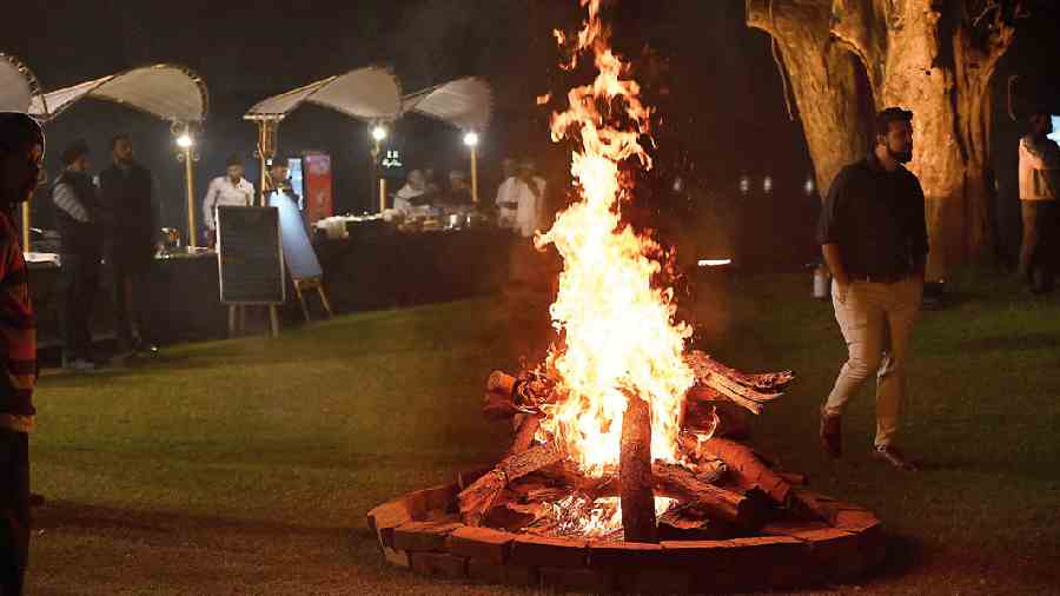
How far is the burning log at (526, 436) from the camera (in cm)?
733.4
